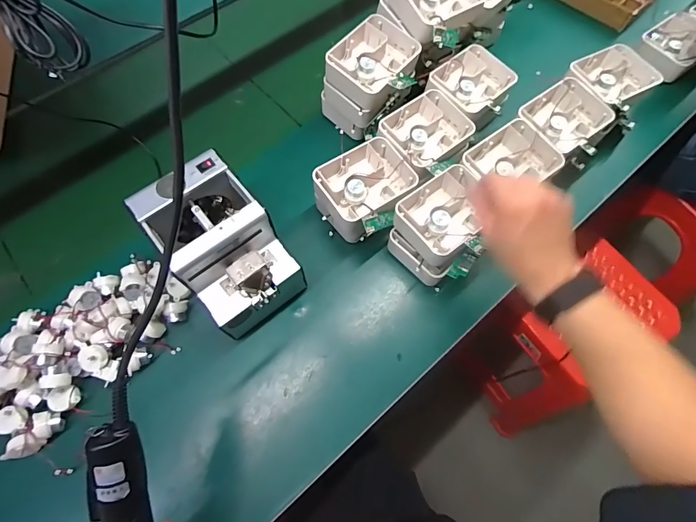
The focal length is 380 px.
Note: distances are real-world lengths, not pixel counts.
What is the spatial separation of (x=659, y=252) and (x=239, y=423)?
4.754 ft

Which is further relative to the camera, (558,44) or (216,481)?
(558,44)

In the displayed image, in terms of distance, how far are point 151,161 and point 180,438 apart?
45.8cm

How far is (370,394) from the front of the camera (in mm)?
517

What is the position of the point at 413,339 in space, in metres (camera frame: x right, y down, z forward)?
(0.091, 0.110, 0.538)

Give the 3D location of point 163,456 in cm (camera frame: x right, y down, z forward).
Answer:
(-23.5, 24.9, 48.9)

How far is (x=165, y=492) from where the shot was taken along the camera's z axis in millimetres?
469

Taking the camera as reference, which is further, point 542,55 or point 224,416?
point 542,55

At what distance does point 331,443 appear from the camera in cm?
49.5

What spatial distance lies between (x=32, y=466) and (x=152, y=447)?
142 millimetres

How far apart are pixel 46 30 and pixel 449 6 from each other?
0.532 metres

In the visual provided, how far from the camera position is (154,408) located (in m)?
0.510

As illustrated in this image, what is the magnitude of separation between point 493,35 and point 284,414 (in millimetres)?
741

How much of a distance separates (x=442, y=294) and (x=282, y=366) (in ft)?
0.820

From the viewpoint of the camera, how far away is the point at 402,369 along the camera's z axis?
1.718 feet

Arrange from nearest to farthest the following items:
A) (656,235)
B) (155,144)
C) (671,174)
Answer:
(155,144)
(671,174)
(656,235)

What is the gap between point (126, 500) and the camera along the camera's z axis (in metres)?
0.317

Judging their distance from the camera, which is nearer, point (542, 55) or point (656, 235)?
point (542, 55)

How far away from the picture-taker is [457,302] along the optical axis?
0.554m

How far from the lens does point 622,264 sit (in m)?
0.836

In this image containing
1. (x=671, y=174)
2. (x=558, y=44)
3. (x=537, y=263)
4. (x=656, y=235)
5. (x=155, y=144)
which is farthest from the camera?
(x=656, y=235)

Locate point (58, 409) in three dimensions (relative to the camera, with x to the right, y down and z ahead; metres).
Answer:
(-0.363, 0.186, 0.480)

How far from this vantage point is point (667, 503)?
26.9 cm
